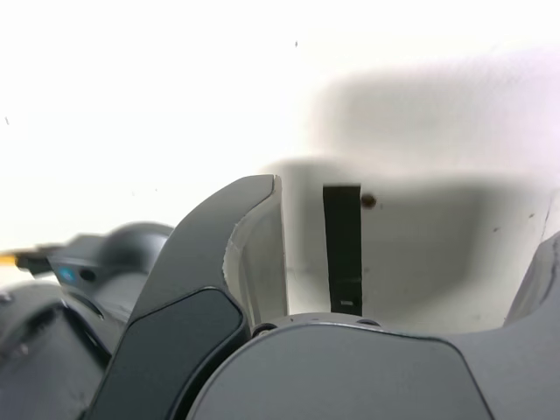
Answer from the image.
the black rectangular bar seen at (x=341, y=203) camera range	189 mm
